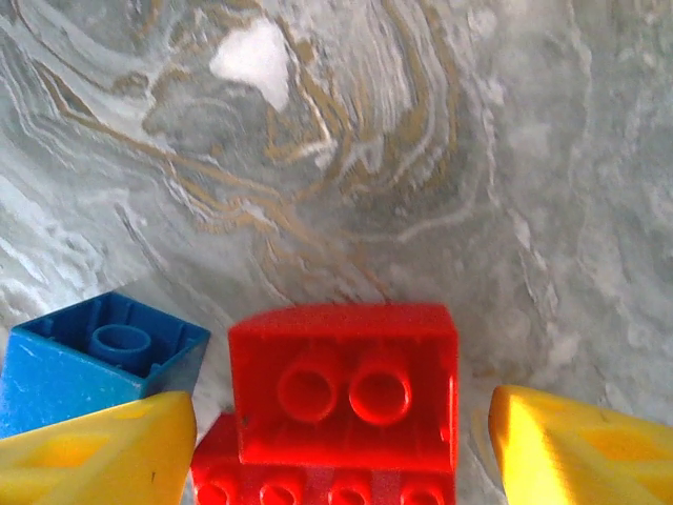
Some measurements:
So how far away from us is the red brick at pixel (347, 422) in this picture?
approximately 8.8 centimeters
Report the depth value at the spot at pixel (603, 74).
approximately 9.1 centimeters
Tell me the distance from the camera to the marbled bench at pixel (420, 159).
approximately 9.9 centimeters
Between the spot at pixel (16, 302) and the spot at pixel (629, 49), which is further from where the shot was taken?
the spot at pixel (16, 302)
Depth of the spot at pixel (21, 41) from the viewer?
approximately 10.7 centimeters
